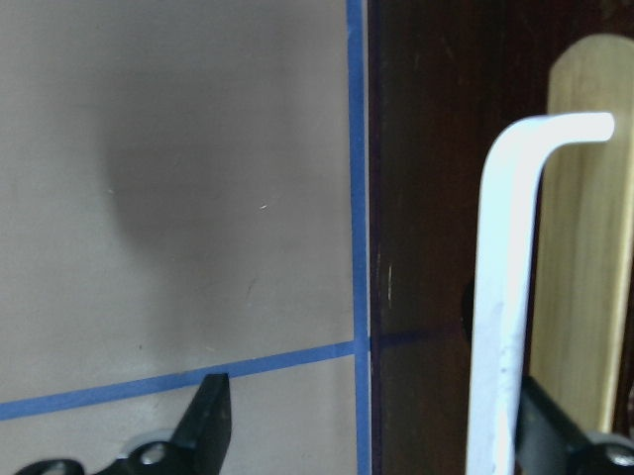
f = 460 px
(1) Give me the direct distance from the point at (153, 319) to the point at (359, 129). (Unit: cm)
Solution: 16.0 centimeters
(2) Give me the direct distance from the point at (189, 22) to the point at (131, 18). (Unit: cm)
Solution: 2.8 centimeters
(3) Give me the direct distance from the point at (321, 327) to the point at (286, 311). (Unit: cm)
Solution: 2.6 centimeters
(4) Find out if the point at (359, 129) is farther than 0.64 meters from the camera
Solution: No
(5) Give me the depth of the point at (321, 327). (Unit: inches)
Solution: 11.5 inches
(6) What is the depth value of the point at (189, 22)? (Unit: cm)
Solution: 23.6 centimeters
